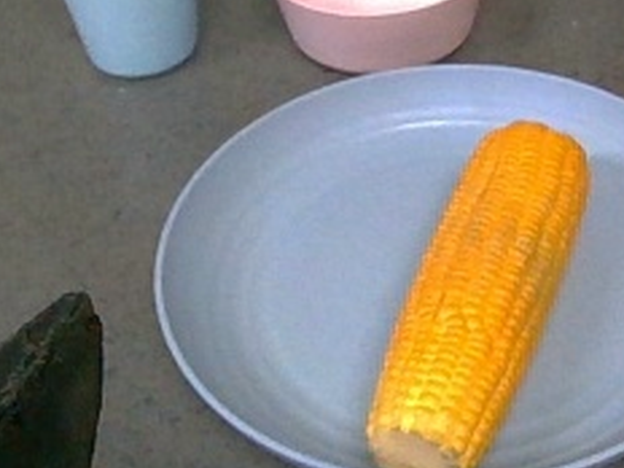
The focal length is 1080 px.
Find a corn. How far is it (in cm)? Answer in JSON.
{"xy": [496, 259], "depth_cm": 36.7}
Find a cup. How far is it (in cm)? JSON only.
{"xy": [138, 9], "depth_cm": 52.1}
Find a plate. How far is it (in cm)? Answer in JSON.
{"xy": [294, 240], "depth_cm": 43.5}
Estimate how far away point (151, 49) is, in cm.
54.0
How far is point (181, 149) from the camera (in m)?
0.498
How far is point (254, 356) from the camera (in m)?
0.382
